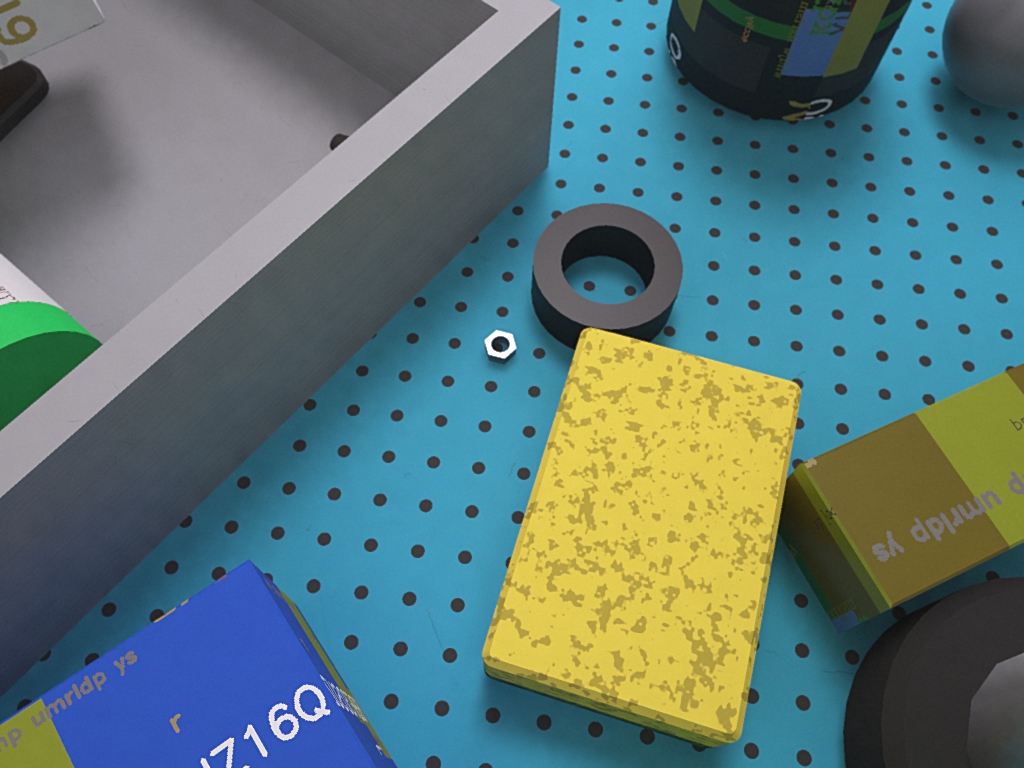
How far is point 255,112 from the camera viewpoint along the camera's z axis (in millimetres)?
342

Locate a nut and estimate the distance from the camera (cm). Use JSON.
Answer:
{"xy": [500, 339], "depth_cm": 30.0}

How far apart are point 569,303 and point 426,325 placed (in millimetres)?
53

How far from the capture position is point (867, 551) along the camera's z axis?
0.231 meters

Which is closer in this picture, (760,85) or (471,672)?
(471,672)

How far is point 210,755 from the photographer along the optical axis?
191 mm

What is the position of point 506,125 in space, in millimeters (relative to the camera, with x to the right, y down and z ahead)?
(-2, -86, 287)

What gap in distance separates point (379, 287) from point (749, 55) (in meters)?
0.161

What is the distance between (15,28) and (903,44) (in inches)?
13.32

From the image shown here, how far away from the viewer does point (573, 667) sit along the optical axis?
0.227 m

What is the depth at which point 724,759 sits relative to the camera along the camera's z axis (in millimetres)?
245

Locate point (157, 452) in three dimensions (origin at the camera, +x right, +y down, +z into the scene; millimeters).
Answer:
(-98, 19, 238)

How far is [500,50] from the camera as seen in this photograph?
260 millimetres

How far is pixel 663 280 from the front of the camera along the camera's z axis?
292mm

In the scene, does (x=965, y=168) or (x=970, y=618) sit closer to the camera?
(x=970, y=618)

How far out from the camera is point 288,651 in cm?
20.1

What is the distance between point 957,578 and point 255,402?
22.3cm

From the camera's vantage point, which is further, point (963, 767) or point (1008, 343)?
point (1008, 343)
